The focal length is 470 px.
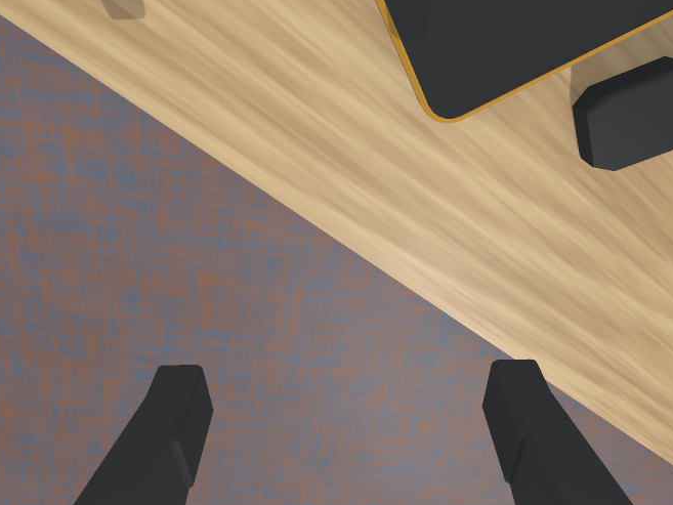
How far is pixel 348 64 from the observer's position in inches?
5.80

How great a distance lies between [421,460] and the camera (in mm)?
261

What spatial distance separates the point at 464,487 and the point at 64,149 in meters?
0.269

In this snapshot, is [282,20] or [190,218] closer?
[282,20]

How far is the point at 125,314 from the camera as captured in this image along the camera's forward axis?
20.2 cm

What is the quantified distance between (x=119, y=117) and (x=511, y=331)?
0.587ft

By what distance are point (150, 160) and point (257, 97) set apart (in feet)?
0.151

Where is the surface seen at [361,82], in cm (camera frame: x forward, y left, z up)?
(15.0, -0.8, 5.5)

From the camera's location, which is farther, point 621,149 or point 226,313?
point 226,313

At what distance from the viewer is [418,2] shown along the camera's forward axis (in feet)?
0.430

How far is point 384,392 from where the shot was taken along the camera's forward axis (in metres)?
0.232

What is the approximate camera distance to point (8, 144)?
6.37 inches

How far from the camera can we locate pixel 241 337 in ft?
0.690

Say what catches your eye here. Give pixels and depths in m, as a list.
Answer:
- plug (643,112): 0.143 m

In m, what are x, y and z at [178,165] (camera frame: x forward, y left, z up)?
(0.167, 0.056, 0.031)

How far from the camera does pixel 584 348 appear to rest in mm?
215

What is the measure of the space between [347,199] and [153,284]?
0.293 feet
